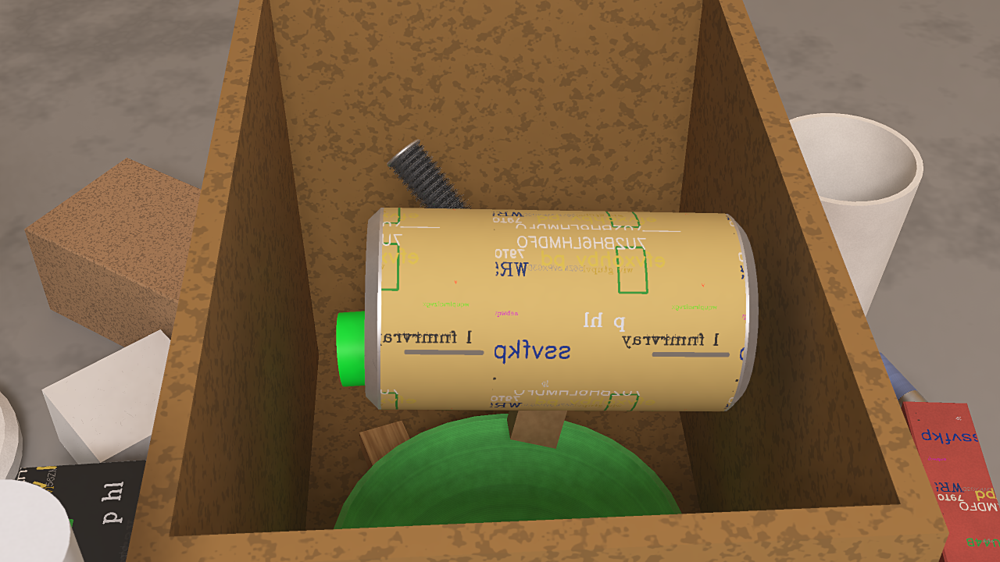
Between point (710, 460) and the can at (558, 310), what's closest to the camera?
can at (558, 310)
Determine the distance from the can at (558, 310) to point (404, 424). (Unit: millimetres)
257
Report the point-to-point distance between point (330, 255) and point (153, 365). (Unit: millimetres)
100
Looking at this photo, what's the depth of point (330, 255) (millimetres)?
623
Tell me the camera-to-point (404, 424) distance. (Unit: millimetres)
631
